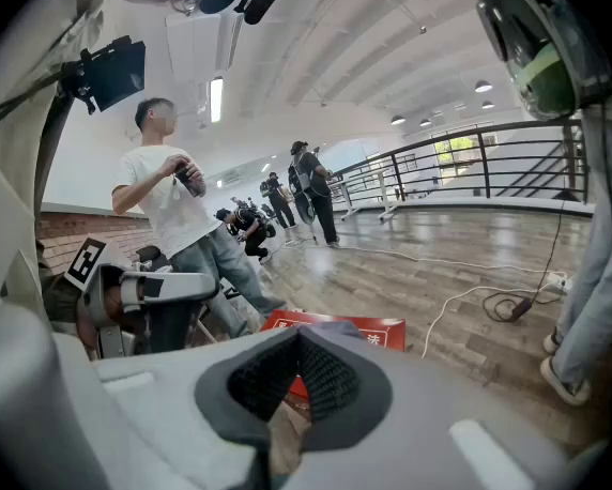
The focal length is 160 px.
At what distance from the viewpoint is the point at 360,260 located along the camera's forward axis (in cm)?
166.7

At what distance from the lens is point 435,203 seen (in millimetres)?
2143

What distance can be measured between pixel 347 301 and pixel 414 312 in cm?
48.8

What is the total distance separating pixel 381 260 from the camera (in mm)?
1515

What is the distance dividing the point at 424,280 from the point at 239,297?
185.7 cm

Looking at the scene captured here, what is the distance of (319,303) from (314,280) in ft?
1.176

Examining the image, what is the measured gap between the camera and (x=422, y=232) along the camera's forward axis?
66.40 inches

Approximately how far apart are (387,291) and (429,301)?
305 millimetres

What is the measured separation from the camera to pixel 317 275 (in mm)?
1692

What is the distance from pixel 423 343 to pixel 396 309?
0.297 metres

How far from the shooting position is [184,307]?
135mm

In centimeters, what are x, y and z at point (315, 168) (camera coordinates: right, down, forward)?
(12.1, -97.8, 196.7)

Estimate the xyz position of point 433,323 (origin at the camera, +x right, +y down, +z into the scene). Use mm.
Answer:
(718, 433, 721)

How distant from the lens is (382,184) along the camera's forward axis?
8.046 ft

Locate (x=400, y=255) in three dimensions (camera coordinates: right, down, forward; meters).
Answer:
(0.924, 0.096, 1.464)

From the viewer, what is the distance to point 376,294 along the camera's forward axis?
1131 millimetres

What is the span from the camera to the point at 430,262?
1.188m
